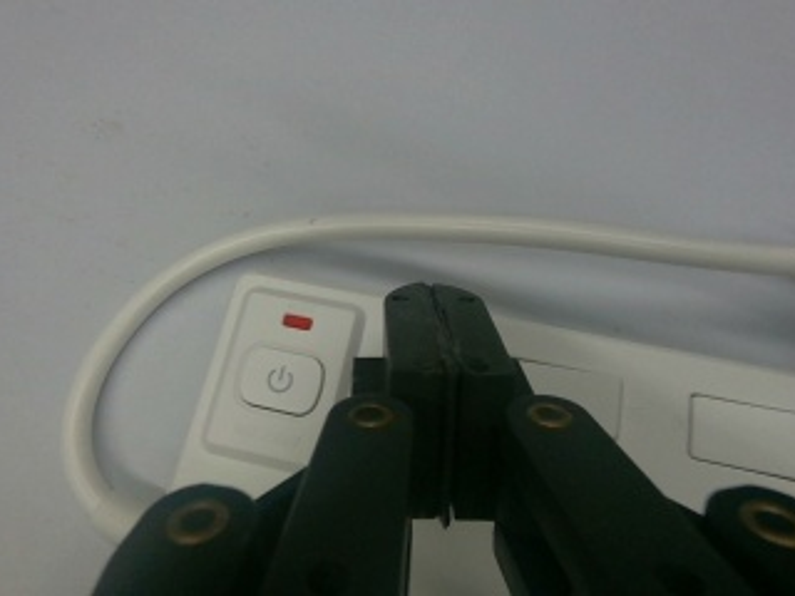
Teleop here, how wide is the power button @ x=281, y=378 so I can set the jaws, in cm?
1.7 cm
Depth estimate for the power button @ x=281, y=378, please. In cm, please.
12.0 cm
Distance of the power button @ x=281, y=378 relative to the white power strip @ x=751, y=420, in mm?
101 mm
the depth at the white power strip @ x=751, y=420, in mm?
113 mm
